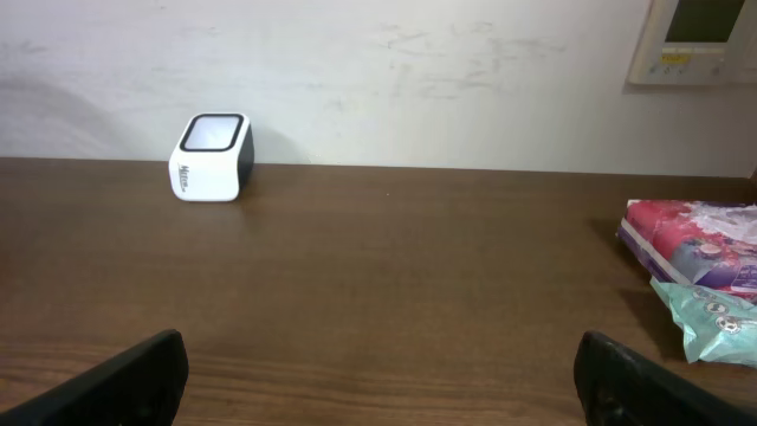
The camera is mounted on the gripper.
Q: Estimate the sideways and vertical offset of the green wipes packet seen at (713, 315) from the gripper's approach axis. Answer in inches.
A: right by 9.9, then down by 4.6
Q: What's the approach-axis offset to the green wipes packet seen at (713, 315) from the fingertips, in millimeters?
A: 156
